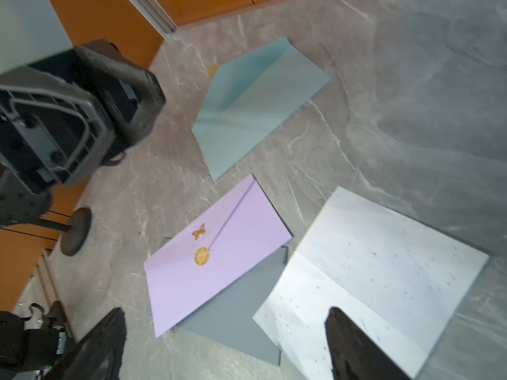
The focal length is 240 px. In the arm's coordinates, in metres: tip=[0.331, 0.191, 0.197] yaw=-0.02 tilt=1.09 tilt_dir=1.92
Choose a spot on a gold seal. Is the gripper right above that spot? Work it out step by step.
Gold seal: at (202, 255)
Spot straight below the gripper: (338, 326)
Offset right in the image ≈ -0.161 m
Offset up in the image ≈ 0.081 m
Image right, in the arm's axes = (cos(yaw), sin(yaw)) = (cos(-0.02), sin(-0.02)) = (1.000, -0.020)
Image up, in the arm's axes = (-sin(yaw), cos(yaw)) = (0.020, 1.000)
Move = offset right × image right + offset up × image up = -0.161 × (1.000, -0.020) + 0.081 × (0.020, 1.000) = (-0.159, 0.084) m
Target = tip + move = (0.331, 0.191) + (-0.159, 0.084) = (0.172, 0.275) m
Length of the move = √((-0.159)² + 0.084²) = 0.180 m
Lined up (within 0.02 m)? 0.180 ≥ 0.02, so no
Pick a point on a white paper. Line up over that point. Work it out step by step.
White paper: at (371, 263)
Spot straight below the gripper: (338, 326)
Offset right in the image ≈ 0.041 m
Offset up in the image ≈ 0.049 m
Image right, in the arm's axes = (cos(yaw), sin(yaw)) = (cos(-0.02), sin(-0.02)) = (1.000, -0.020)
Image up, in the arm's axes = (-sin(yaw), cos(yaw)) = (0.020, 1.000)
Move = offset right × image right + offset up × image up = 0.041 × (1.000, -0.020) + 0.049 × (0.020, 1.000) = (0.042, 0.048) m
Target = tip + move = (0.331, 0.191) + (0.042, 0.048) = (0.373, 0.239) m
Length of the move = √(0.042² + 0.048²) = 0.064 m
Lined up before moving (within 0.02 m)? 0.064 ≥ 0.02, so no
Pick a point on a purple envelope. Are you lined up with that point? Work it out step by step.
Purple envelope: at (240, 231)
Spot straight below the gripper: (338, 326)
Offset right in the image ≈ -0.100 m
Offset up in the image ≈ 0.104 m
Image right, in the arm's axes = (cos(yaw), sin(yaw)) = (cos(-0.02), sin(-0.02)) = (1.000, -0.020)
Image up, in the arm's axes = (-sin(yaw), cos(yaw)) = (0.020, 1.000)
Move = offset right × image right + offset up × image up = -0.100 × (1.000, -0.020) + 0.104 × (0.020, 1.000) = (-0.098, 0.106) m
Target = tip + move = (0.331, 0.191) + (-0.098, 0.106) = (0.233, 0.297) m
Length of the move = √((-0.098)² + 0.106²) = 0.144 m
Lined up (within 0.02 m)? 0.144 ≥ 0.02, so no
